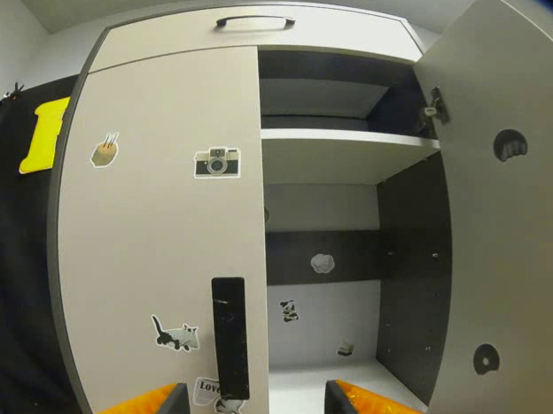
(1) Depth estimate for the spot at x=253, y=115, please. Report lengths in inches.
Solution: Roughly 12.4 inches from the viewpoint.
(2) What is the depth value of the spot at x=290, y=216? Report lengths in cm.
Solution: That's 60.0 centimeters.
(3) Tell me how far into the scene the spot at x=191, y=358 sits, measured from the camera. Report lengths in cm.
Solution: 26.0 centimeters.
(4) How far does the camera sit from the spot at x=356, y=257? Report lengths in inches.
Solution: Estimated at 23.4 inches.
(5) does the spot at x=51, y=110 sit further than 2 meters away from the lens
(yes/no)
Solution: no
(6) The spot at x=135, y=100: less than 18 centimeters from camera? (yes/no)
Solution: no
